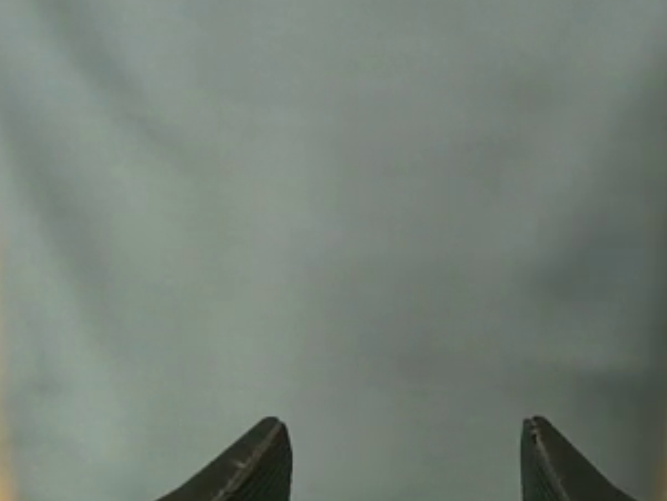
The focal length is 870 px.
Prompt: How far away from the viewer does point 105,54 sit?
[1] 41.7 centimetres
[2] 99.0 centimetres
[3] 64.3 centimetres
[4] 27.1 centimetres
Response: 4

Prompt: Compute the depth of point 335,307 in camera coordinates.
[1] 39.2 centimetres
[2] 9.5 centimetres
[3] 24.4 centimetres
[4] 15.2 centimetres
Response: 3

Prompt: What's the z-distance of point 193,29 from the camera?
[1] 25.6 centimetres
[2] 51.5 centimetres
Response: 1

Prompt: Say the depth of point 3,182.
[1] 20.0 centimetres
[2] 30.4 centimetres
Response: 2

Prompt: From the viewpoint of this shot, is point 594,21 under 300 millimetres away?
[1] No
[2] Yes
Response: 2

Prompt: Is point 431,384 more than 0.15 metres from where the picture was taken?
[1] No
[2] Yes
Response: 2

